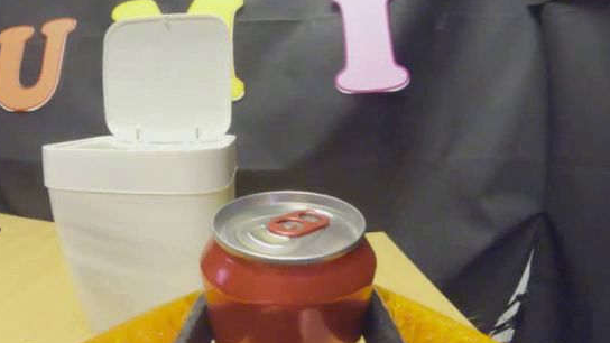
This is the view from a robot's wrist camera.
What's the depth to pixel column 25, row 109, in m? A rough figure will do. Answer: 0.77 meters, roughly.
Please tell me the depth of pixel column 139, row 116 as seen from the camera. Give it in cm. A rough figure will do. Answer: It's roughly 47 centimeters from the lens.
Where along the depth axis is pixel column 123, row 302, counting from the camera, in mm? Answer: About 345 millimeters.
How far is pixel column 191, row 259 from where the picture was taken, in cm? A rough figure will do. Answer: Pixel column 191, row 259 sits about 34 centimeters away.
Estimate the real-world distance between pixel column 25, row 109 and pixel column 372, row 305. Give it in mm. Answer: Approximately 1067 millimeters.
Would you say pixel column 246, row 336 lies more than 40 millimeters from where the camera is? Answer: Yes.
